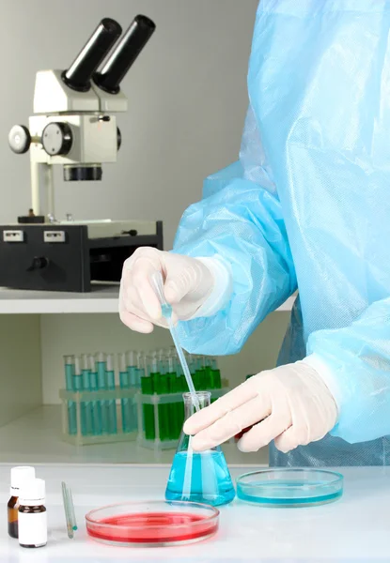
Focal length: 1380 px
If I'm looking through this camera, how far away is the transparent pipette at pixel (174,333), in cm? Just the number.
123.7
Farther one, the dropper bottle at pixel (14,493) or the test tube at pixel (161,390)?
test tube
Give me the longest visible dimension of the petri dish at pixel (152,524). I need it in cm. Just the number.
10.7
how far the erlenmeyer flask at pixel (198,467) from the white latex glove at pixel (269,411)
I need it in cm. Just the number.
8.0
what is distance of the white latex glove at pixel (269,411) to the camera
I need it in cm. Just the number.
115.8
